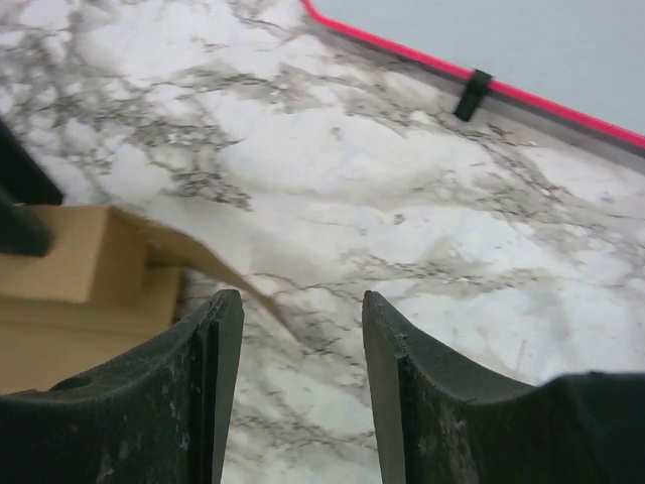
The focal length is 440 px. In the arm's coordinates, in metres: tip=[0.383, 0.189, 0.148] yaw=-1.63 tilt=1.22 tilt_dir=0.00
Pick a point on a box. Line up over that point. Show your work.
Box: pixel (79, 257)
Where the gripper would land: (341, 345)
Error right in the image ~ -0.121 m
Error up in the image ~ 0.036 m
Image right, in the arm's axes = (cos(yaw), sin(yaw)) = (cos(-1.63), sin(-1.63)) = (-0.059, -0.998)
Image up, in the arm's axes = (-sin(yaw), cos(yaw)) = (0.998, -0.059)
Move = error right * image right + error up * image up = -0.121 * (-0.059, -0.998) + 0.036 * (0.998, -0.059) = (0.043, 0.119) m
New position = tip + move = (0.383, 0.189) + (0.043, 0.119) = (0.426, 0.308) m
Distance to move = sqrt(0.043**2 + 0.119**2) = 0.127 m
Lined up before the move (within 0.02 m)? 0.127 >= 0.02, so no
